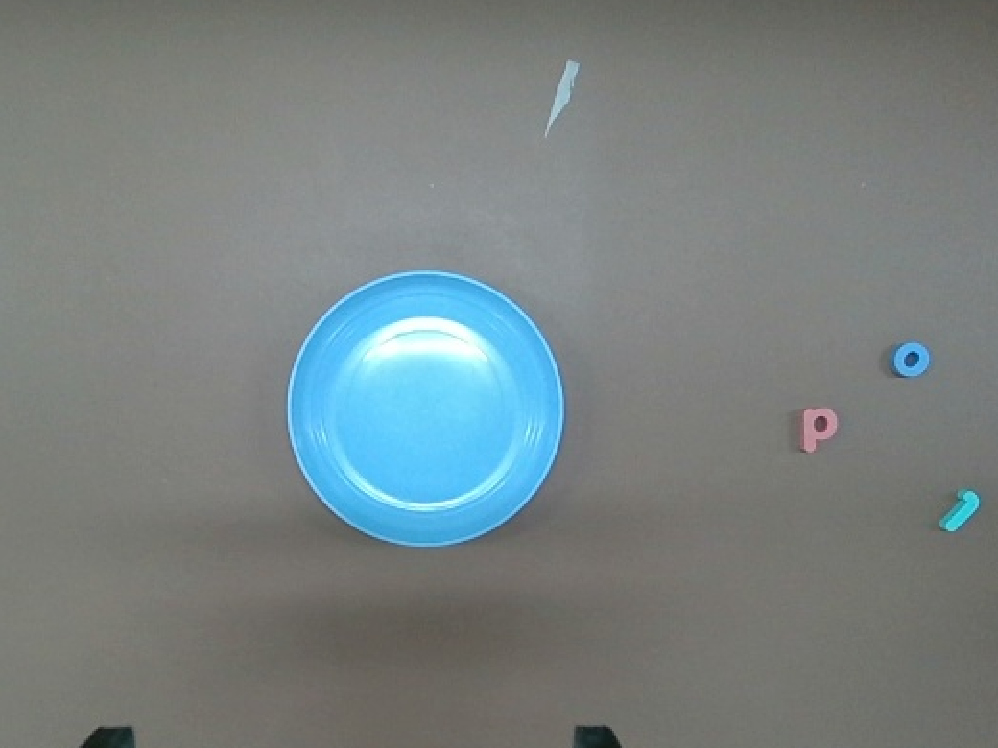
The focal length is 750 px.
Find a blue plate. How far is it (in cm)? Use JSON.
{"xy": [425, 409], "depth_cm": 54.8}
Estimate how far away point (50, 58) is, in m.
0.53
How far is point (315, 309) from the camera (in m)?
0.55
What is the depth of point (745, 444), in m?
0.55
